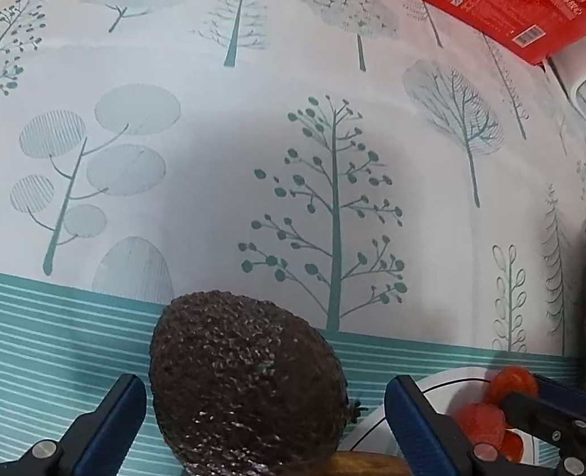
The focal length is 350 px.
[request] Depth reading at point (374, 143)? A rough figure will do. Say it as you would aloud.
[reply] Nineteen centimetres
[request] What's the range from the camera to point (313, 388)? A rough figure will do. Say it as you would aloud.
[reply] Nine centimetres
[request] How far from the camera would you say point (211, 252) is? A rough figure will do. Say it as you would aloud.
[reply] Fourteen centimetres
